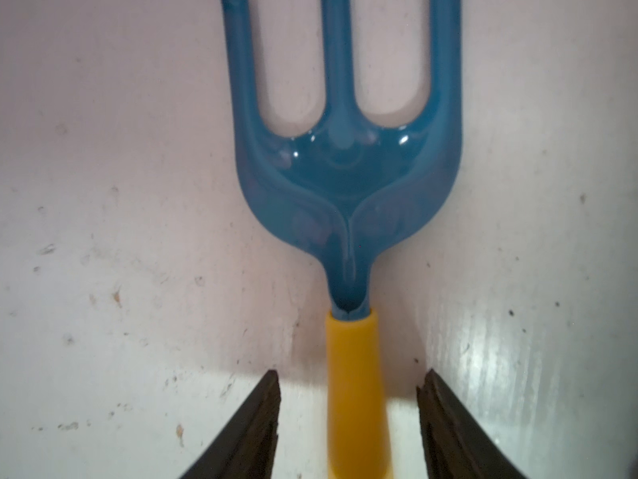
For the fingers to point straight at the yellow handle at (357, 423), how much horizontal and vertical travel is needed in inches?
Answer:
It needs 0.1 inches right and 0.0 inches down.
How far away does the yellow handle at (357, 423) sit from the point where this was shot in inches?
Answer:
Looks like 3.4 inches.
